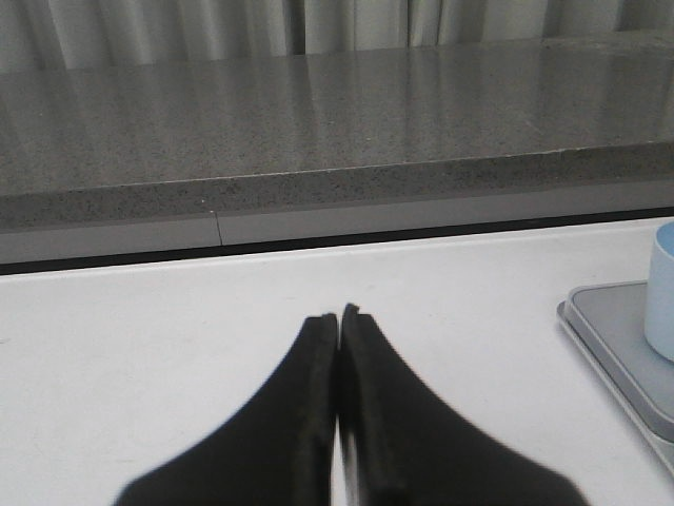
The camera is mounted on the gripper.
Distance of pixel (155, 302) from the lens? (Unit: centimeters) about 51.3 centimeters
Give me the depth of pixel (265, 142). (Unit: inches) about 24.4 inches
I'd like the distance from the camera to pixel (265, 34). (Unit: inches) about 42.8 inches
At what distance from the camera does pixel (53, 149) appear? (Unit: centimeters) about 63.9 centimeters
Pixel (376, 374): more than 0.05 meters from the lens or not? yes
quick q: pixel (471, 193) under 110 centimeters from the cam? yes
